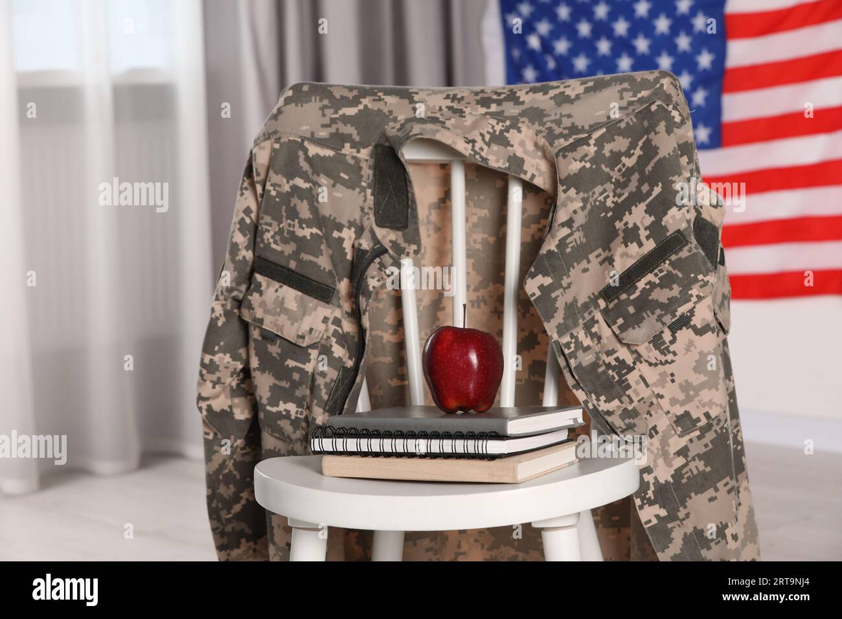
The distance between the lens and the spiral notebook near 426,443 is 1.23 m.
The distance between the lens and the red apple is 1.29 m.
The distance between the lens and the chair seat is 1.18 m.
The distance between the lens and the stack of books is 1.22 m.
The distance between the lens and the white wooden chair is 1.18 m.
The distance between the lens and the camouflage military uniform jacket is 1.43 m.
